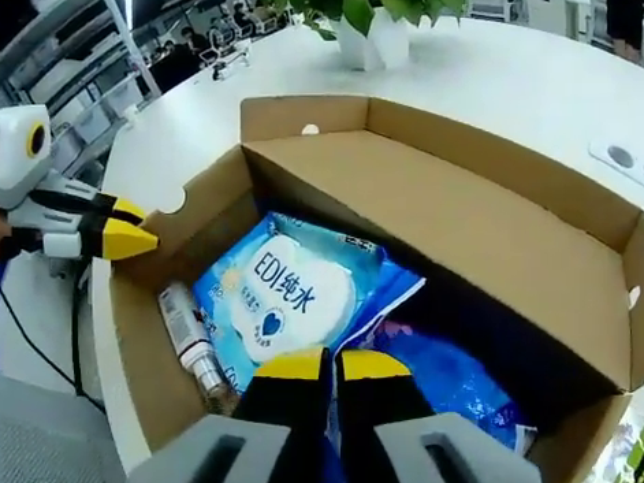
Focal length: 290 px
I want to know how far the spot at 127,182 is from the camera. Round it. Approximately 53 cm.
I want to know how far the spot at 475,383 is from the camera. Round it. Approximately 10 cm.
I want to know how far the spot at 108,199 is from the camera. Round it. Approximately 20 cm.
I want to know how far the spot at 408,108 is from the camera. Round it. Approximately 26 cm.
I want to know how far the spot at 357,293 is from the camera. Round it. Approximately 13 cm.
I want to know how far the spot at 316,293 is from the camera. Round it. Approximately 15 cm.
